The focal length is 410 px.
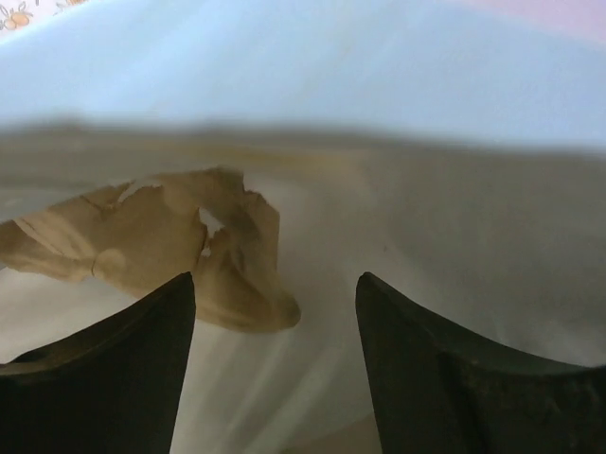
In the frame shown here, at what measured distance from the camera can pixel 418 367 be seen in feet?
0.279

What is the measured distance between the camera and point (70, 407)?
2.33 inches

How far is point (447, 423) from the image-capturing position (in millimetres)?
71

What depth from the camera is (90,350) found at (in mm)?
77

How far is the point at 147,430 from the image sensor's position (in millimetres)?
94

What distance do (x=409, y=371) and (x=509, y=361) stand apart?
2.4cm

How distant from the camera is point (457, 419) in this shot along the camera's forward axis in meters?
0.067

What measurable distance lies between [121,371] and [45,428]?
2.5cm

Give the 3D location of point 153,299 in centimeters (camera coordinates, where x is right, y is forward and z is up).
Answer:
(-4.2, 11.1, -2.0)

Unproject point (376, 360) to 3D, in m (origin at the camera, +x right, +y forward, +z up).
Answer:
(0.021, 0.120, -0.039)

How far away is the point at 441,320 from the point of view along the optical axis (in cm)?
10.0

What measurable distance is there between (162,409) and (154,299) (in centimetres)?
2.9

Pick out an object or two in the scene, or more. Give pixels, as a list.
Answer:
- bag (458,218)

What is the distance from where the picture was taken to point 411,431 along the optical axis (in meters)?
0.090
